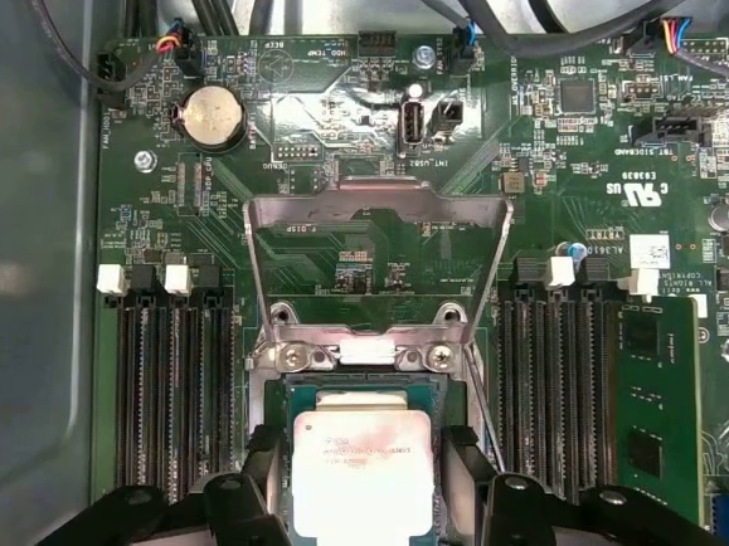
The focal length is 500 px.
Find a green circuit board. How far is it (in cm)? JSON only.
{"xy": [543, 136], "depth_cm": 16.7}
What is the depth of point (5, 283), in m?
0.126
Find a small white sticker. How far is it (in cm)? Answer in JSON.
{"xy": [650, 249], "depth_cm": 16.4}
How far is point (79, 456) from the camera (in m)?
0.159
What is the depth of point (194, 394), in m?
0.162
